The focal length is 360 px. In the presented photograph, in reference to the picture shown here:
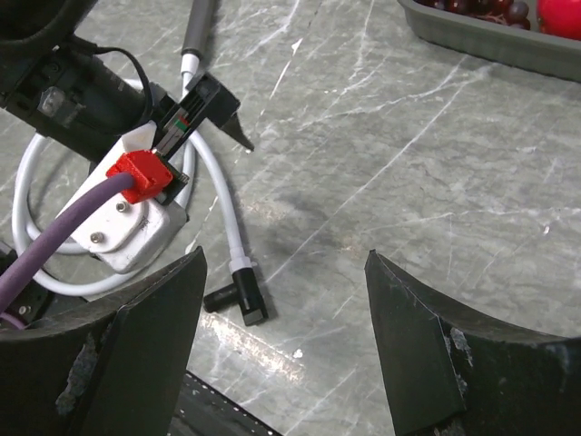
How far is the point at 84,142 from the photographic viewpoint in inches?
8.57

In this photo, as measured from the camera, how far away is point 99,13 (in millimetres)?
625

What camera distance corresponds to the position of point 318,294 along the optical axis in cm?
37.1

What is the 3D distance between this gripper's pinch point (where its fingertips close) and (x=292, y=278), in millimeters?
240

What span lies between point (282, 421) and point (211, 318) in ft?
0.42

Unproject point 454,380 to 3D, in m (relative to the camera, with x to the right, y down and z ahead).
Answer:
(0.029, 0.030, 0.065)

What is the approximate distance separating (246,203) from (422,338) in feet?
1.18

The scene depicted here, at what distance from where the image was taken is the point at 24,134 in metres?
0.58

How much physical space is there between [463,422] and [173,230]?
0.16 metres

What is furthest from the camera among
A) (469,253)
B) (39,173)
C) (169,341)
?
(39,173)

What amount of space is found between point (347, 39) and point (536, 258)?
33.7 centimetres

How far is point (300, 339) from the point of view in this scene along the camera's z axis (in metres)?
0.36

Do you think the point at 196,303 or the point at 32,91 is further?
the point at 32,91

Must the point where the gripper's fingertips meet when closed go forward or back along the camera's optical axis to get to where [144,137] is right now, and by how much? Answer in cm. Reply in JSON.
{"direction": "forward", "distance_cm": 4.8}

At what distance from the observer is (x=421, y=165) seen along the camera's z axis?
0.38m

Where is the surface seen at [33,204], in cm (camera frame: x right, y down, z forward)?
(-39.6, -1.7, 52.9)

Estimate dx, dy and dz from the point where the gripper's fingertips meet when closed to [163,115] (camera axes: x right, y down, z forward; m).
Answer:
(-0.078, -0.081, 0.071)

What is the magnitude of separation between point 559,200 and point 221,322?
0.36 metres

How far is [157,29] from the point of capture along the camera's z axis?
56.8cm

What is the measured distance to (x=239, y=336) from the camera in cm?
38.1

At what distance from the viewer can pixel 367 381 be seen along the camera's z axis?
1.095 feet

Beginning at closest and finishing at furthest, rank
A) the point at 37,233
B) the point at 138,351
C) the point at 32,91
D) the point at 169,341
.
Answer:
the point at 138,351 < the point at 169,341 < the point at 32,91 < the point at 37,233

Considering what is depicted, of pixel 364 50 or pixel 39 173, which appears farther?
pixel 39 173

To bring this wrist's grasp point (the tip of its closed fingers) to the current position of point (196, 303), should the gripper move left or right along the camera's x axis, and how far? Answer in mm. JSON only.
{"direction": "left", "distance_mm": 34}

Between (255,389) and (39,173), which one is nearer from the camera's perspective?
(255,389)

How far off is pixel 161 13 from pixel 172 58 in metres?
0.11

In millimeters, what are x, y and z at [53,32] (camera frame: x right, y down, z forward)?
(-123, -92, 177)
